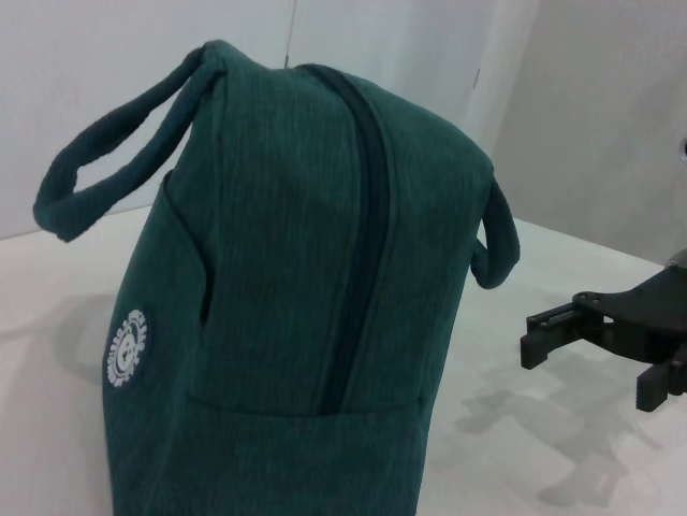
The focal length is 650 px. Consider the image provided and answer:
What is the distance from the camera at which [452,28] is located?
3.692 feet

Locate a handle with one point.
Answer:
(119,161)

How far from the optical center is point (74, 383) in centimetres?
36.1

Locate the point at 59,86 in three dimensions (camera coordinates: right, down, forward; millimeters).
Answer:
(-206, -130, 491)

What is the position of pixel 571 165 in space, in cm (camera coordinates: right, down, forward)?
(57.9, -23.8, 162.6)

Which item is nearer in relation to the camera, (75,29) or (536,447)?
(536,447)

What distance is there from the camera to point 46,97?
0.48 metres

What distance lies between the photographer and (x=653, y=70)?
150.6 centimetres

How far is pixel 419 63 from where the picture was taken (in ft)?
3.47

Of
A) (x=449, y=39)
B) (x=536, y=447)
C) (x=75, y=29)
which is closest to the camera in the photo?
(x=536, y=447)

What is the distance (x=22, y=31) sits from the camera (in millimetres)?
448

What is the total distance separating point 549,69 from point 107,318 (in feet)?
4.68

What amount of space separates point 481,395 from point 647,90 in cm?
133.4

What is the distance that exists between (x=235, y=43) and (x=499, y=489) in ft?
1.58

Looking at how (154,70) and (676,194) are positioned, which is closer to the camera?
(154,70)

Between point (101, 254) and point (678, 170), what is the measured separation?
1.44 metres

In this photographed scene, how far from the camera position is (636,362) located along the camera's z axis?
0.54m

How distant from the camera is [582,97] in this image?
157.4cm
